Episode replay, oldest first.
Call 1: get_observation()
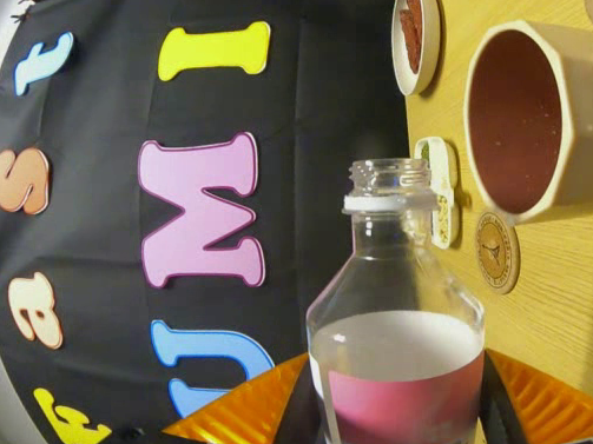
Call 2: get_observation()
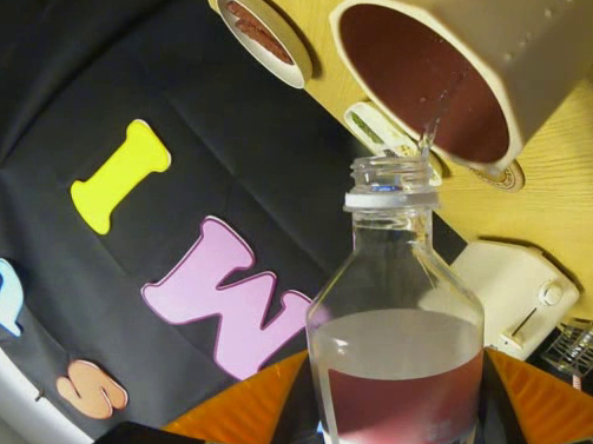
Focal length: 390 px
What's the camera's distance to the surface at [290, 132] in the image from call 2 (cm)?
79.2
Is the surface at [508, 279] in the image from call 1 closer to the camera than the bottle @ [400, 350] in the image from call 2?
No
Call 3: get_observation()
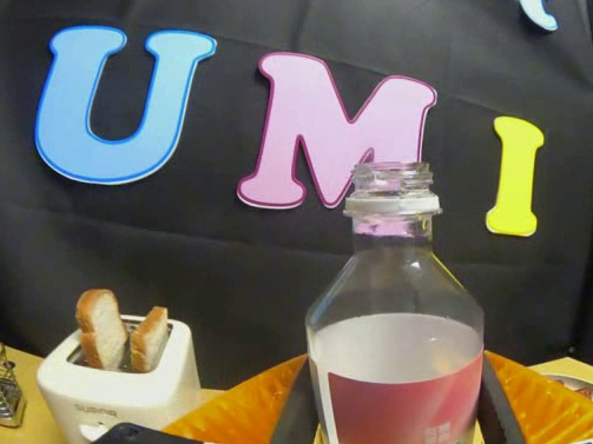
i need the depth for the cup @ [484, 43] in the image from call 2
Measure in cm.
8.2
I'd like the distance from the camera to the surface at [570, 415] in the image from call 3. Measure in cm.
7.8
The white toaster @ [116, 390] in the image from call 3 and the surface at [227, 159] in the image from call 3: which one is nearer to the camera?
white toaster @ [116, 390] in the image from call 3
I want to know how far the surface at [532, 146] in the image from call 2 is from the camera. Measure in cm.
26.6
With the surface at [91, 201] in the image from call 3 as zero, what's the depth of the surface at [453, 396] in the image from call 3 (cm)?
-44.2
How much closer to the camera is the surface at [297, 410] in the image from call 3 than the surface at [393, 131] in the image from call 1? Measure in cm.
67.2
